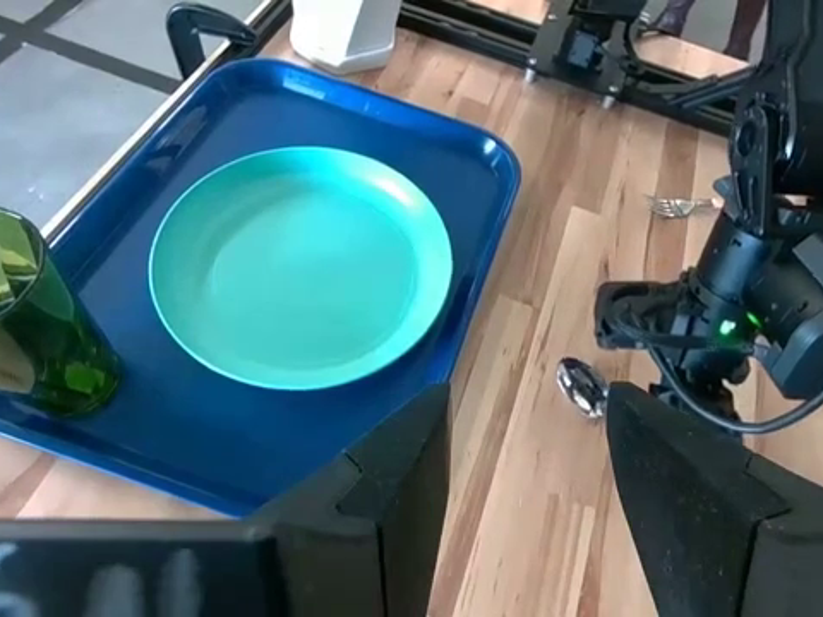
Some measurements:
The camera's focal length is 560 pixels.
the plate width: 25.1 cm
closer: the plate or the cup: the cup
